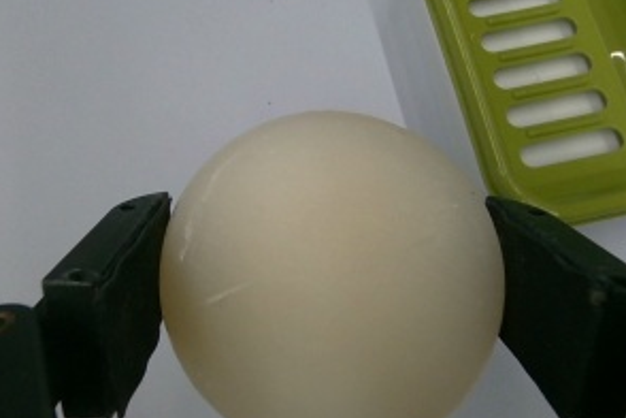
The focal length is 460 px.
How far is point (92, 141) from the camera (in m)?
0.203
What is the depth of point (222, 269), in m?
0.082
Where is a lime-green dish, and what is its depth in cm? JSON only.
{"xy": [588, 65], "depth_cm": 19.4}
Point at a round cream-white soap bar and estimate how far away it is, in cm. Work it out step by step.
Position in the image: (333, 278)
Edges: (162, 277), (501, 277)
Size in the image = 501 - 162 = 339 px
Actual size ~ 6.2 cm
Depth = focal length * actual size / size in the image = 460 * 6.2 / 339 = 8.4 cm
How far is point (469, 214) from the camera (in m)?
0.085
